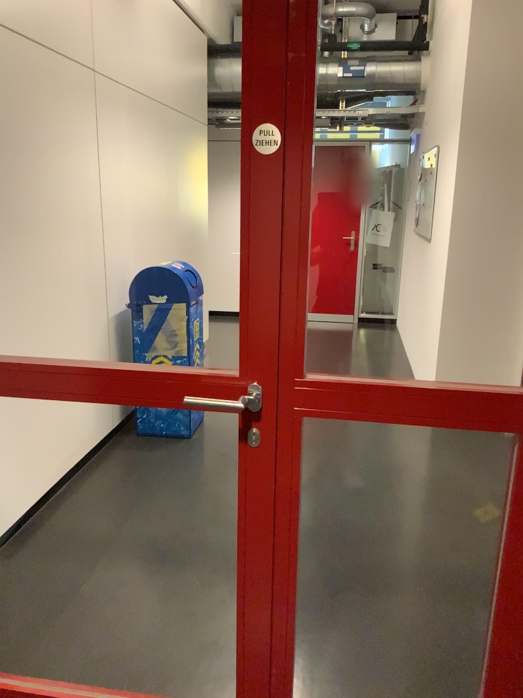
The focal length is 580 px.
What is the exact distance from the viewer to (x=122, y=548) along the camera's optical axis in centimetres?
254

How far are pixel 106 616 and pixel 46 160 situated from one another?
6.47ft

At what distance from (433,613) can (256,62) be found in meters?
1.98

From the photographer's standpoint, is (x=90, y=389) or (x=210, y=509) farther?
(x=210, y=509)

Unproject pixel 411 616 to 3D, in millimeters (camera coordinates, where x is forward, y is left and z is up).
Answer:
(2166, -554, -1003)

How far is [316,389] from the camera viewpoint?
4.39 feet

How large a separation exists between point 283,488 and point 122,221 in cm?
266

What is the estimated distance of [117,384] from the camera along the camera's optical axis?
141 cm

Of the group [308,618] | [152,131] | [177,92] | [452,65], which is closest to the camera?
[308,618]

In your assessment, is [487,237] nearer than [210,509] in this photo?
No

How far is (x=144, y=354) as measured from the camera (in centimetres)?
365

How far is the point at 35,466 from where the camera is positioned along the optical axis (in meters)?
2.74

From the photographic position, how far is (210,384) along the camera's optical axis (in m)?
1.37

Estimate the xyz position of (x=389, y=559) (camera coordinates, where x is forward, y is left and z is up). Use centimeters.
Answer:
(252, -55, -92)

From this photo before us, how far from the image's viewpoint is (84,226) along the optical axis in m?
3.12

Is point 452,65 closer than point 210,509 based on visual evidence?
No

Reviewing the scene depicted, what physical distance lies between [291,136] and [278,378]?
0.53m

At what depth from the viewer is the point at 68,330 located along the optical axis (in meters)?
3.01

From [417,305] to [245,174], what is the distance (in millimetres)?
3415

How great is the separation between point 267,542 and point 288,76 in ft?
3.50

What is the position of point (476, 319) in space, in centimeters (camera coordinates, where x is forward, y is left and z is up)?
(386, -142, 19)

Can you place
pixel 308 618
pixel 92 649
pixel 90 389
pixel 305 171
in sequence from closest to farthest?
pixel 305 171, pixel 90 389, pixel 92 649, pixel 308 618

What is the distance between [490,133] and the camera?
3.56 metres
